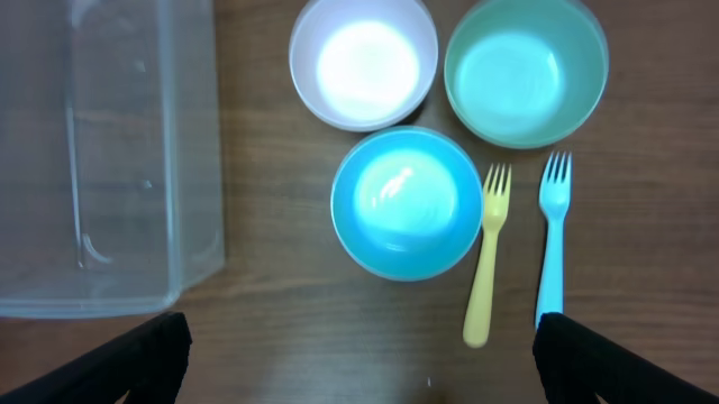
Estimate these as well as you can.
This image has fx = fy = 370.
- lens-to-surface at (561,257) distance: 311 millimeters
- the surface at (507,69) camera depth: 320 millimeters
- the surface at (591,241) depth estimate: 315 millimeters
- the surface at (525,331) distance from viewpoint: 323 millimeters
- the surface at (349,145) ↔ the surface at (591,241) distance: 229 millimeters
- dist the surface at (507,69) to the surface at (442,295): 211 millimeters
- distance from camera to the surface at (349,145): 340 millimeters
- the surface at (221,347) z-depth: 359 millimeters
